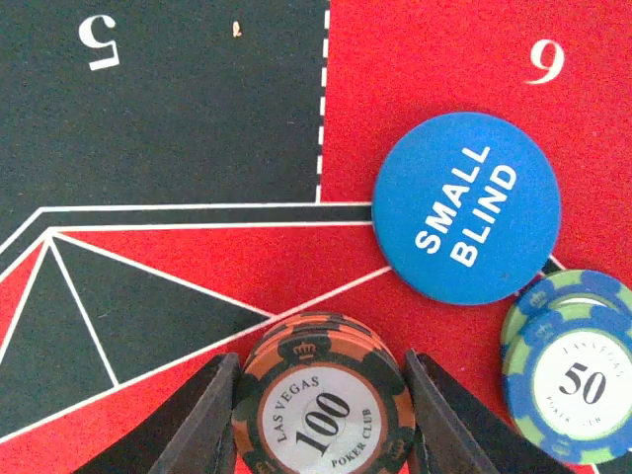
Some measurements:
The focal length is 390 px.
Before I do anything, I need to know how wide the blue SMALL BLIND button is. 50 mm
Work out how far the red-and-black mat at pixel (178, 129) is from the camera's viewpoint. 97 mm
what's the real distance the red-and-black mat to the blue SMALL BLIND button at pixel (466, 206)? 75 mm
